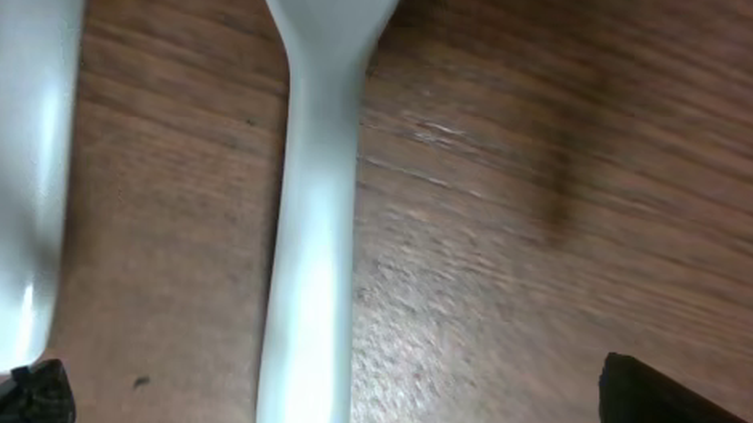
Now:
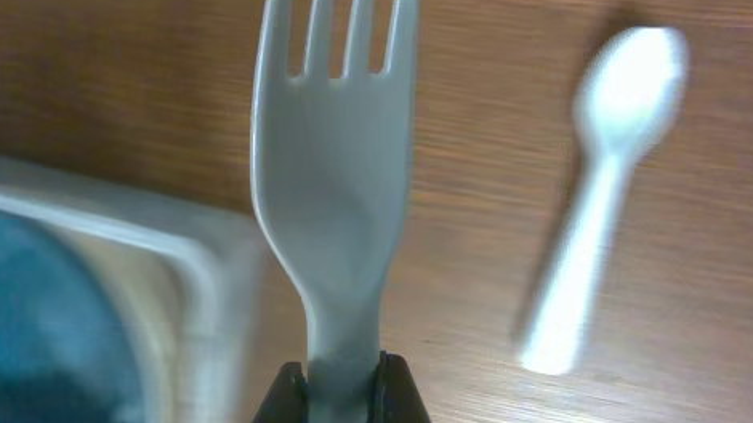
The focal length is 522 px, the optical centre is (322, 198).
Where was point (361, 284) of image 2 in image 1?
moved
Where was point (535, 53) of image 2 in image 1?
out of view
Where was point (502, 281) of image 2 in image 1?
out of view
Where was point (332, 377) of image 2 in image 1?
moved
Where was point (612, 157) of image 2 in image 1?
out of view
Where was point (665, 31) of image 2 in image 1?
out of view
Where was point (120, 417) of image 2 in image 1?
out of view
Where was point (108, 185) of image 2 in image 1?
out of view
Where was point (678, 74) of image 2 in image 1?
out of view
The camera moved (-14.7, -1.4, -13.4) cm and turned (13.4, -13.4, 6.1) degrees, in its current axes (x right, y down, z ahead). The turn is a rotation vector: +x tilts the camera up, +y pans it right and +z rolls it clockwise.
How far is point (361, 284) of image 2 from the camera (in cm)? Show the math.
Match in image 1: it moved, so can't triangulate
Depth by eye: about 8.8 cm
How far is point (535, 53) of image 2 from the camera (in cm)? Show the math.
Match in image 1: out of view, so can't triangulate
Depth by eye: about 23.3 cm
